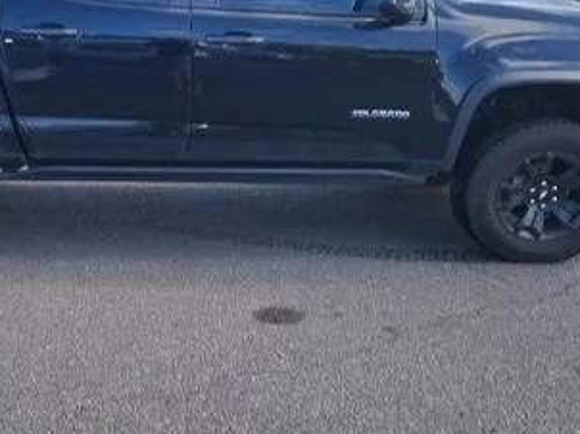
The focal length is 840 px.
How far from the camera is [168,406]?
10.3 feet

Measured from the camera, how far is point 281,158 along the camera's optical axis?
464 centimetres

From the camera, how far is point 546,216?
4917mm

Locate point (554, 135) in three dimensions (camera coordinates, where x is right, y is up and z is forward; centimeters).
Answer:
(140, 44, 476)

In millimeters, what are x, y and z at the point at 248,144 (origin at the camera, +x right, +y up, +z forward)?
(-228, 393, 4577)

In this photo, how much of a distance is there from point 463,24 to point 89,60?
197 centimetres

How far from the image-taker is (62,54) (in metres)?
4.22

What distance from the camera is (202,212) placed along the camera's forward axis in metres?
5.61

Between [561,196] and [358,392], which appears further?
[561,196]

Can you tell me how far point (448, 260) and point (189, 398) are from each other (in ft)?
7.08

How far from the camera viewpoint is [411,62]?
4511mm

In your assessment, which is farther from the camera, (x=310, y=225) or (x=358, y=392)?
(x=310, y=225)

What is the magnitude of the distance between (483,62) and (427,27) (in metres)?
0.34

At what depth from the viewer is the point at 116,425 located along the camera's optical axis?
2.99 m

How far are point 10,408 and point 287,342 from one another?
1.24 m

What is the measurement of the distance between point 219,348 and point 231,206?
2.24m

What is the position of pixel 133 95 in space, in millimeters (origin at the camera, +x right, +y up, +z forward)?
(-830, 649, 4380)

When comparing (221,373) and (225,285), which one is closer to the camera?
(221,373)

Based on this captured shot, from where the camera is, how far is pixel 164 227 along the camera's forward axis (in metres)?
5.26

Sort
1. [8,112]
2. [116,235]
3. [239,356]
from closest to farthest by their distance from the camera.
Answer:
[239,356] < [8,112] < [116,235]

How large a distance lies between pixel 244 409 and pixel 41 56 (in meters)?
2.18

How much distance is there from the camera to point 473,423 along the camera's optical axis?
10.4 feet

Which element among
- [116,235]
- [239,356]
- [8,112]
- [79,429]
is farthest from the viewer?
[116,235]
